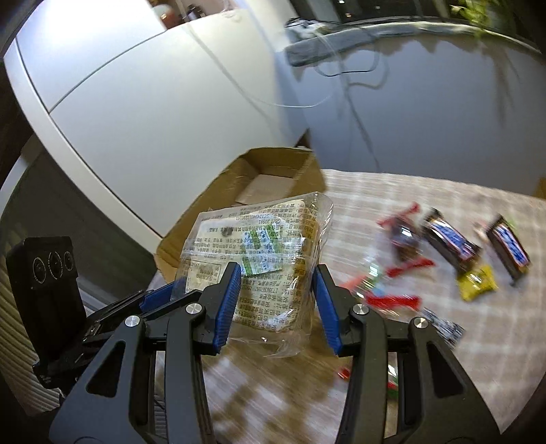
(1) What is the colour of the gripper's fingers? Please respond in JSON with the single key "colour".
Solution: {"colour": "black"}
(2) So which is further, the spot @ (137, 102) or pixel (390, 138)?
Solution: pixel (390, 138)
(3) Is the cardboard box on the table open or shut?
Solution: The cardboard box is open.
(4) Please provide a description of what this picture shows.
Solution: A gripper is holding a clear-wrapped package near a cardboard box on a table with a patterned covering, where several small packaged items are scattered to the right.
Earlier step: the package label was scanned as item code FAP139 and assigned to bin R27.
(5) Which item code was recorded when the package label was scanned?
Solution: The recorded item code was FAP139.
